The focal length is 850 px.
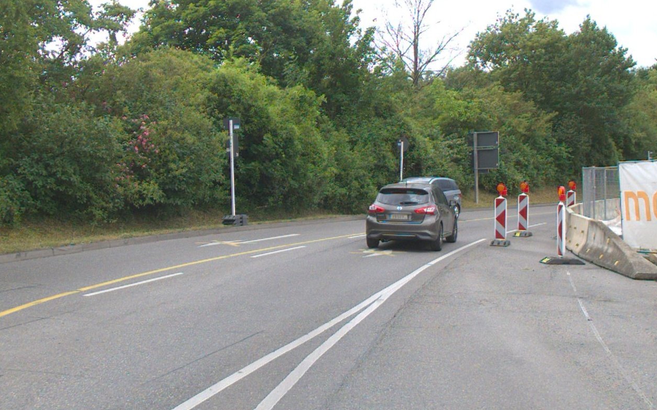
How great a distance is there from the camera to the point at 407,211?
19.3 meters

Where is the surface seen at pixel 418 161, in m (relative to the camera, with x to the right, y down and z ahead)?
(4.12, -1.92, 38.88)

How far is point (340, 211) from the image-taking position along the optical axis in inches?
1335

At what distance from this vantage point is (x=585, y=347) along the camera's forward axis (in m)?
8.22

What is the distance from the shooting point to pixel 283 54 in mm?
36589

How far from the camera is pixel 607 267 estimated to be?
16685mm

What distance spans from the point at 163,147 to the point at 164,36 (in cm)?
1426

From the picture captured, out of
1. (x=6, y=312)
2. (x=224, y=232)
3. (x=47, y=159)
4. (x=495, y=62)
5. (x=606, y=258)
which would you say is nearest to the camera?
(x=6, y=312)

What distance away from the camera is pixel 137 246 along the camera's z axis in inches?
768

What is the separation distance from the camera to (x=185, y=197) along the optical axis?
23806 mm

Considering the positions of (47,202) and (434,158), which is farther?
(434,158)

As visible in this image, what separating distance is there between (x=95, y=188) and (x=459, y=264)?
9.56 m

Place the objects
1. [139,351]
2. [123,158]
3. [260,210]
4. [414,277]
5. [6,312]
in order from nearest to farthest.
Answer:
[139,351] < [6,312] < [414,277] < [123,158] < [260,210]

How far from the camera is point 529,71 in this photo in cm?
5466

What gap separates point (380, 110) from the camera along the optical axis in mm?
39017

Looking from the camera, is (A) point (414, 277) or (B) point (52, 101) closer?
(A) point (414, 277)

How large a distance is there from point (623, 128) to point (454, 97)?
15.5m

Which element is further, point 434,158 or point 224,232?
point 434,158

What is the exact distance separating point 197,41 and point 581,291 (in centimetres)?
2813

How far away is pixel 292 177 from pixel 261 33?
29.8ft

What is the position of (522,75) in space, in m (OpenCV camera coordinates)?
(13.35, -8.52, 58.43)

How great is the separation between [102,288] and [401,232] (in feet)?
28.3

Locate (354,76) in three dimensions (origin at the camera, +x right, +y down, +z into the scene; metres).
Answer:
(1.13, -5.33, 36.75)
